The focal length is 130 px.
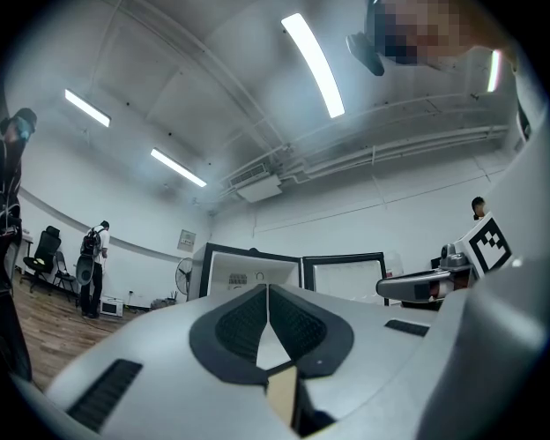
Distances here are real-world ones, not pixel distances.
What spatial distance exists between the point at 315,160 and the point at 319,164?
38.6cm

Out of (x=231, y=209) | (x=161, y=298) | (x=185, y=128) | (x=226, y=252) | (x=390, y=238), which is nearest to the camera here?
(x=226, y=252)

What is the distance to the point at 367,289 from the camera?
490 mm

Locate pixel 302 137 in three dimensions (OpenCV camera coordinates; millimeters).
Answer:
(430, -1266, 1813)

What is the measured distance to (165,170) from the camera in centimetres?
249.5

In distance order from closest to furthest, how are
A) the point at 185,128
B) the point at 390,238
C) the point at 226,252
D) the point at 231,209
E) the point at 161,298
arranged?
the point at 226,252
the point at 390,238
the point at 185,128
the point at 161,298
the point at 231,209

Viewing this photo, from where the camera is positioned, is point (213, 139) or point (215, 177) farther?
point (215, 177)

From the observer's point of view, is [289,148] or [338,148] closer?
[289,148]

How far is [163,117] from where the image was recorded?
1583 mm

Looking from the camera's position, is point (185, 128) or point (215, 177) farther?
point (215, 177)

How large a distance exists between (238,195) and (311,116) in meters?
2.60

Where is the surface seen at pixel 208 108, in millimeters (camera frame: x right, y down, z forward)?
(-1094, -1865, 1660)

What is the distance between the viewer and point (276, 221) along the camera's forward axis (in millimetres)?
2935

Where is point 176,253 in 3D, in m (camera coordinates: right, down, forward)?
(-2.616, 0.906, 3.000)

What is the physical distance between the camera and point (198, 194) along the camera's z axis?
3.30 meters

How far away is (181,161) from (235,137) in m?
1.48

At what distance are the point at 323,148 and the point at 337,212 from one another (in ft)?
4.06

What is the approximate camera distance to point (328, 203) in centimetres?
245.9

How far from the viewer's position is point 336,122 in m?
1.57

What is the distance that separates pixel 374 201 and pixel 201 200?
4195mm

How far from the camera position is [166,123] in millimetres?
1686

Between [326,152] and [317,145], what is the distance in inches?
8.26

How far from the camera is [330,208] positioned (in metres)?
2.40
